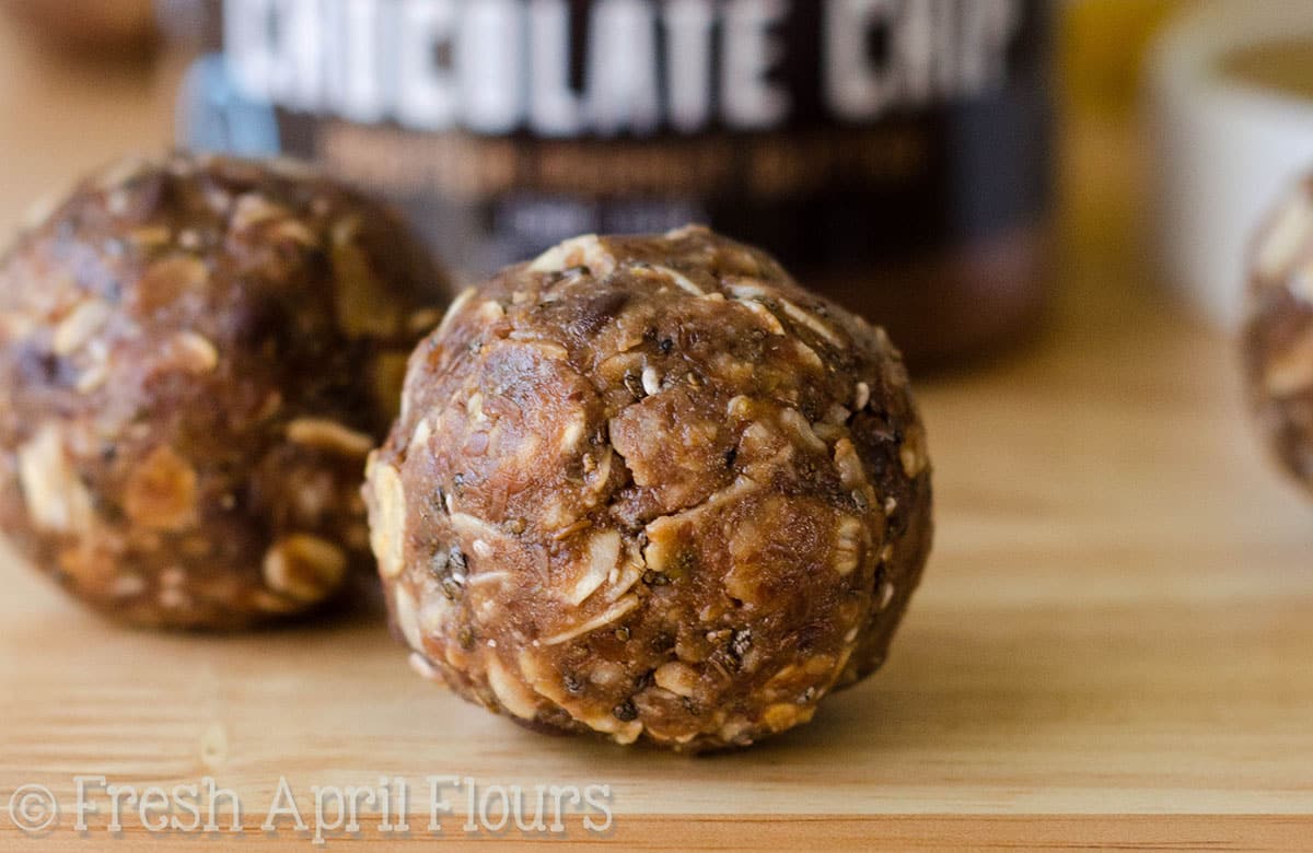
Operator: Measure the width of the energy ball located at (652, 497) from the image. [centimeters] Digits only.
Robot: 3.7
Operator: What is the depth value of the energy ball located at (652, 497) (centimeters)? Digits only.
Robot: 18.0
